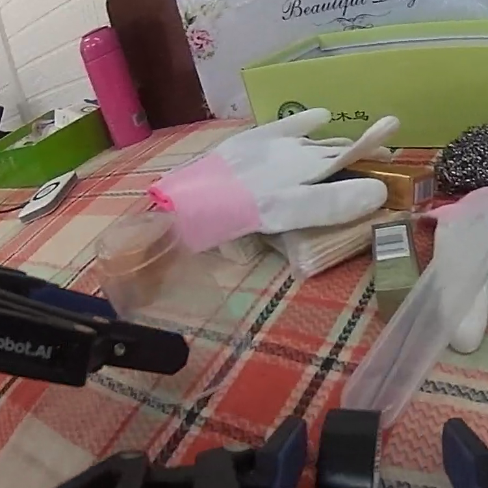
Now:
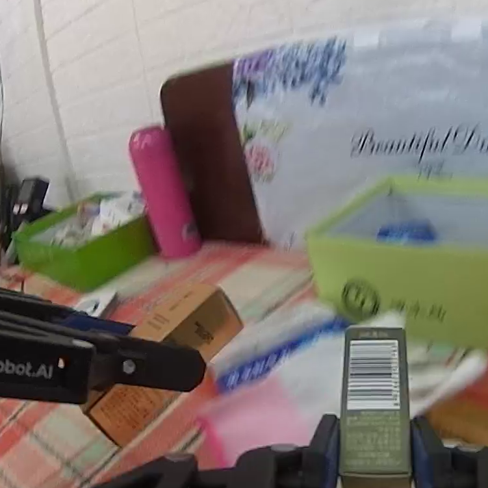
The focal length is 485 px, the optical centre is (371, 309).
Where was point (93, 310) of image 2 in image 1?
[52, 191]
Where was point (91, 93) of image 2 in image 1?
[39, 18]
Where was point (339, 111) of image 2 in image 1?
out of view
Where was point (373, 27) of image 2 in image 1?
out of view
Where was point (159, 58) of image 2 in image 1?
out of view
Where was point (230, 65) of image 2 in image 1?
out of view
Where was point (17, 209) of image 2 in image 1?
out of view
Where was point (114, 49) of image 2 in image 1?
out of view
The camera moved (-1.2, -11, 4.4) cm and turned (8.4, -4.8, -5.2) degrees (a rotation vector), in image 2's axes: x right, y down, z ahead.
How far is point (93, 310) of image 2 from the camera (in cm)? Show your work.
Same point in image 1: (52, 191)
Lens distortion: too large to triangulate
Estimated depth ≈ 50.2 cm
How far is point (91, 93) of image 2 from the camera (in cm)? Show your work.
Same point in image 1: (39, 18)
Lens distortion: too large to triangulate
Estimated depth ≈ 70.3 cm
